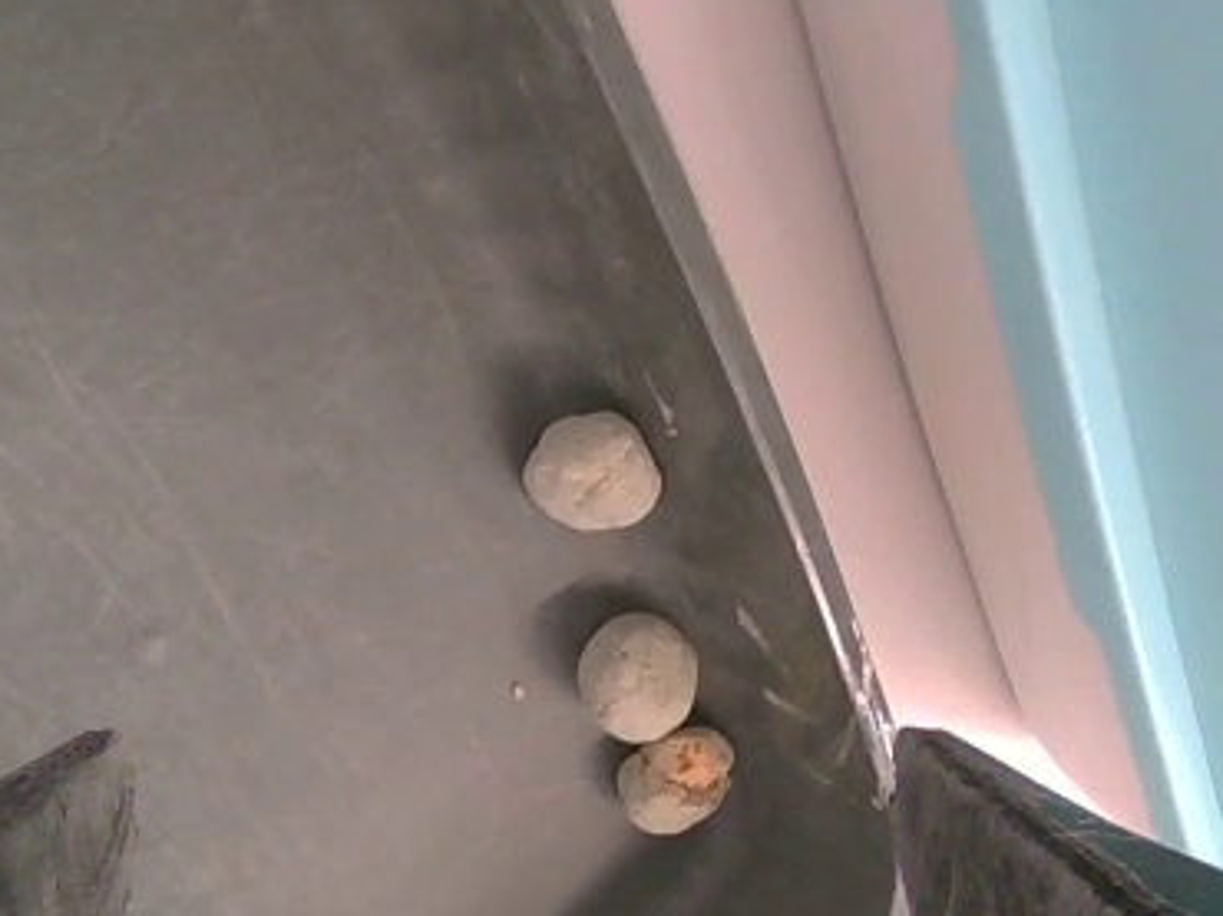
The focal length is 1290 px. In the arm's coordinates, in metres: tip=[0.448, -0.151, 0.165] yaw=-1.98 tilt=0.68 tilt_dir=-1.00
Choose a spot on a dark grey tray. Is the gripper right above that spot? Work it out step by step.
Dark grey tray: pixel (51, 249)
Spot straight below the gripper: (236, 488)
Gap right in the image ≈ -0.032 m
Gap up in the image ≈ 0.051 m
Image right, in the arm's axes = (cos(yaw), sin(yaw)) = (cos(-1.98), sin(-1.98)) = (-0.398, -0.917)
Image up, in the arm's axes = (-sin(yaw), cos(yaw)) = (0.917, -0.398)
Move = gap right × image right + gap up × image up = -0.032 × (-0.398, -0.917) + 0.051 × (0.917, -0.398) = (0.060, 0.009) m
Target = tip + move = (0.448, -0.151) + (0.060, 0.009) = (0.508, -0.142) m
Length of the move = √(0.060² + 0.009²) = 0.061 m
Lined up (within 0.02 m)? 0.061 ≥ 0.02, so no
